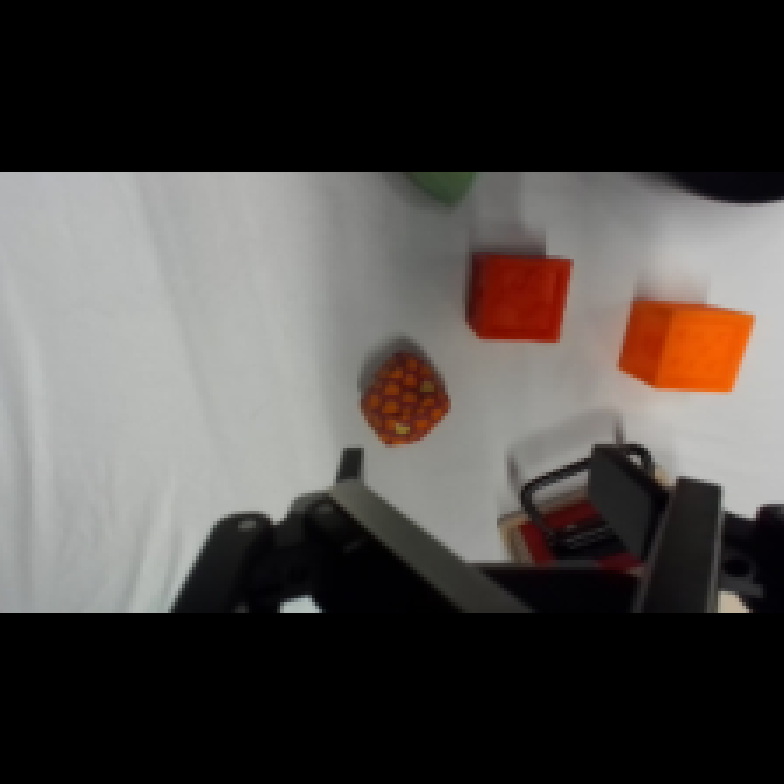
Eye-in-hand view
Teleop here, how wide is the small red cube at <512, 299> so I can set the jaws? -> Roughly 60 mm.
